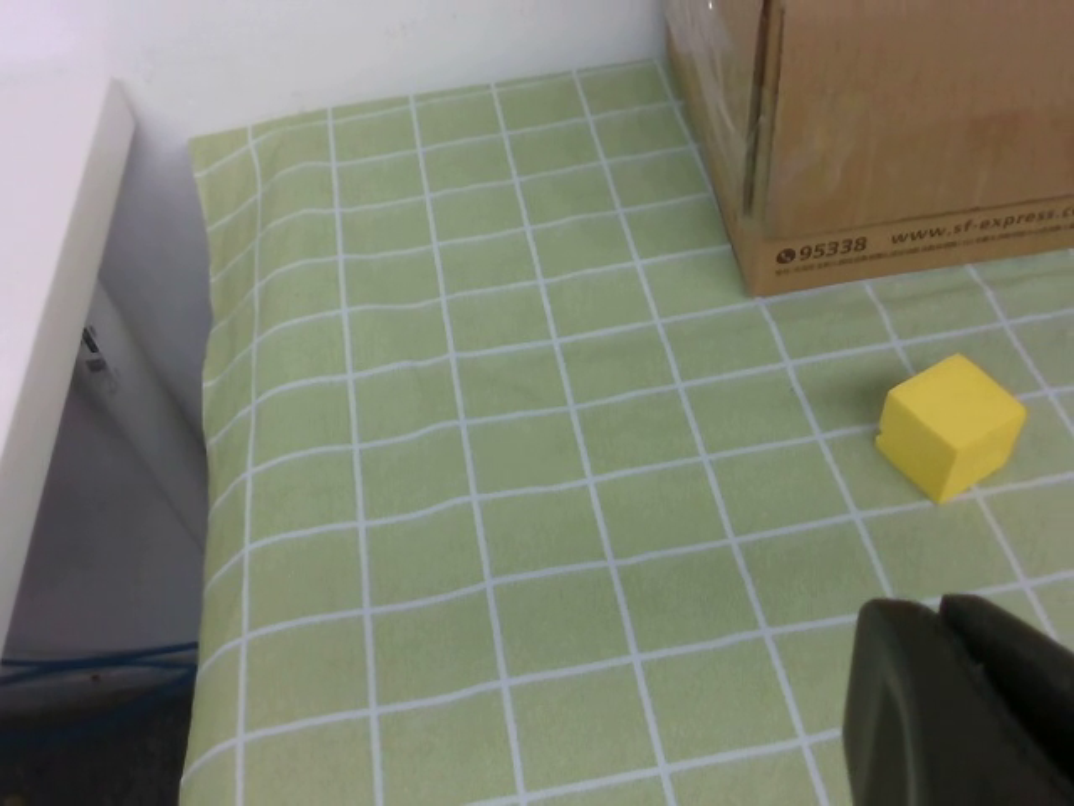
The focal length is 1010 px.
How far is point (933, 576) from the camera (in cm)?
38.1
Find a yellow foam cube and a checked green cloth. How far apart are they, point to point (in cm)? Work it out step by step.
Yellow foam cube: pixel (952, 425), depth ≈ 37.9 cm
Checked green cloth: pixel (505, 506), depth ≈ 42.0 cm
Offset across the image ≈ 17.0 cm
Depth offset = 42.0 − 37.9 = 4.1 cm
Straight-line distance = √(offset across the image² + depth offset²) = √(17.0² + 4.1²) = 17.5 cm
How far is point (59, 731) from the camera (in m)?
1.232
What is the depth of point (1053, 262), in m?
0.474
